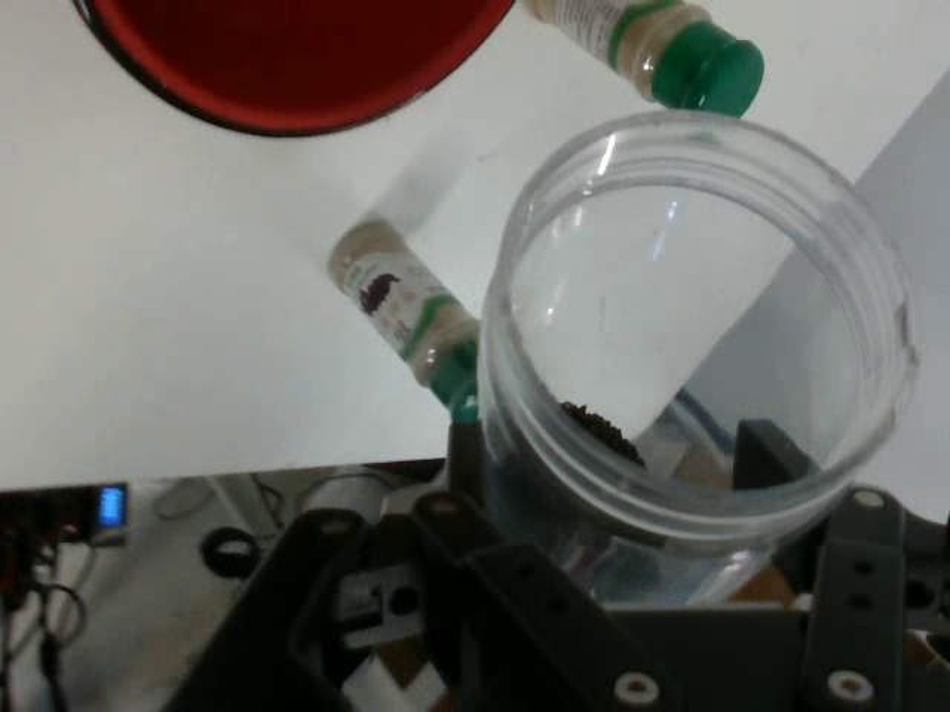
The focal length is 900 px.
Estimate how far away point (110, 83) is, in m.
0.290
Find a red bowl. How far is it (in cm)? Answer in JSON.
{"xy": [272, 67], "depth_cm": 27.0}
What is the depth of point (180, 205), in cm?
33.9
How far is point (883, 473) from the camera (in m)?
1.035
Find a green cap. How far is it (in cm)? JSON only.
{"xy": [710, 70], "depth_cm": 32.0}
